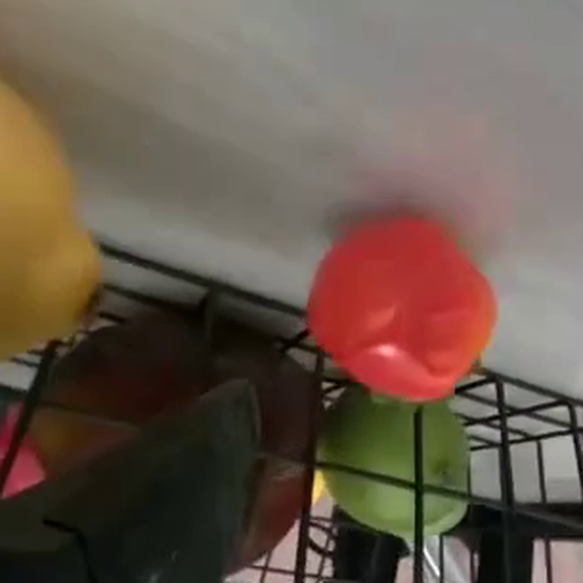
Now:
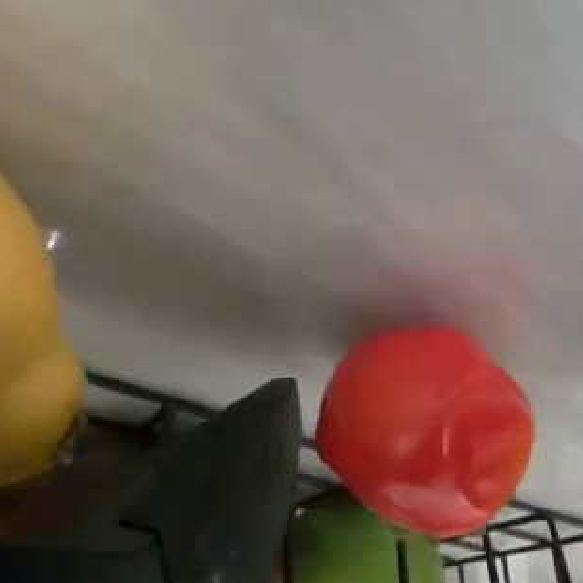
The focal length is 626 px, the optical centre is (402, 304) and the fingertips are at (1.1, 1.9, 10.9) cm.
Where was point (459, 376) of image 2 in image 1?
[424, 278]
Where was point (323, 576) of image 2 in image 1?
[355, 441]
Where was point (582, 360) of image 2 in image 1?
[580, 249]
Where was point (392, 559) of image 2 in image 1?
[409, 427]
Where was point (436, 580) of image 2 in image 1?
[461, 451]
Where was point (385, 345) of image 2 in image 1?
[361, 244]
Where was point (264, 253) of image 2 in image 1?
[262, 160]
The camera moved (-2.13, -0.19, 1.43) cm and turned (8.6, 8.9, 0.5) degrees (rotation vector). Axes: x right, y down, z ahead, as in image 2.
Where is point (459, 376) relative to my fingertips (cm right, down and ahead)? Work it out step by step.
Same point in image 1: (424, 278)
Lens distortion: small
Corrected for the turn = (424, 278) rotated by (-8.6, -8.9, -0.5) degrees = (326, 373)
Shift in x = 326 − 459 = -133 px
Pixels from centre = 326 − 402 = -76 px
Depth = (focal length × move right − pixels from centre × move ahead) ÷ shift = (626 × (-2.13) − (-76) × 1.43) ÷ (-133) = (-1333.38 − (-108.68)) ÷ (-133) = -1224.7 ÷ (-133) = 9.2 cm
Right of the camera = (x − centre x) × depth ÷ focal length = (459 − 402) × 9.2 ÷ 626 = 0.8 cm
Down from the camera = (y − centre y) × depth ÷ focal length = (376 − 304) × 9.2 ÷ 626 = 1.1 cm
From the fingertips = (right, down, depth) − fingertips = (0.8, 1.1, 9.2) − (1.1, 1.9, 10.9) = (-0.3, -0.8, -1.7) cm
Between the fingers? maybe
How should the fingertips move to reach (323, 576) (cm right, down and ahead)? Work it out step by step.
Same point in image 1: (355, 441)
Lens distortion: small
Corrected for the turn = (355, 441) rotated by (-8.6, -8.9, -0.5) degrees = (252, 549)
Shift in x = 252 − 323 = -71 px
Pixels from centre = 252 − 402 = -150 px
Depth = (focal length × move right − pixels from centre × move ahead) ÷ shift = (626 × (-2.13) − (-150) × 1.43) ÷ (-71) = (-1333.38 − (-214.5)) ÷ (-71) = -1118.88 ÷ (-71) = 15.8 cm
Right of the camera = (x − centre x) × depth ÷ focal length = (323 − 402) × 15.8 ÷ 626 = -2.0 cm
Down from the camera = (y − centre y) × depth ÷ focal length = (576 − 304) × 15.8 ÷ 626 = 6.9 cm
From the fingertips = (right, down, depth) − fingertips = (-2.0, 6.9, 15.8) − (1.1, 1.9, 10.9) = (-3.1, 5.0, 4.9) cm
Between the fingers? no
